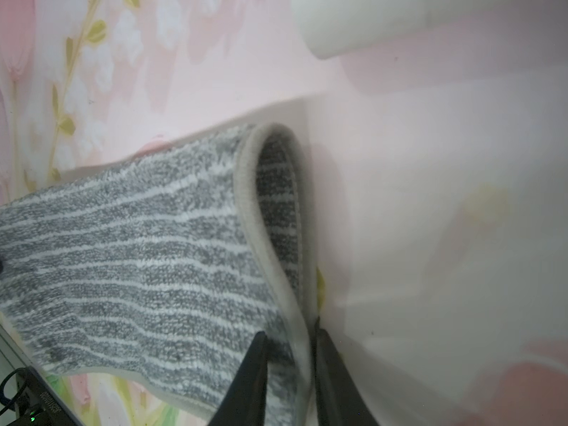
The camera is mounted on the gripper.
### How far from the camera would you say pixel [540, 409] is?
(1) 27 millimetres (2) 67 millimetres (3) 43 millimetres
2

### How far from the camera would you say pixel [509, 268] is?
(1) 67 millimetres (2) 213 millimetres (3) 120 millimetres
1

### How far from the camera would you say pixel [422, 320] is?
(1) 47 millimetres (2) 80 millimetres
2

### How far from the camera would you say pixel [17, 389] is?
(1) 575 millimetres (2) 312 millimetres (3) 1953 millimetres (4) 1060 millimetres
2

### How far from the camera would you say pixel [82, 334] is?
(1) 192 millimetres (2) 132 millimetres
1

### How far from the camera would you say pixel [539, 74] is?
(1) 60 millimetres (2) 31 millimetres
1

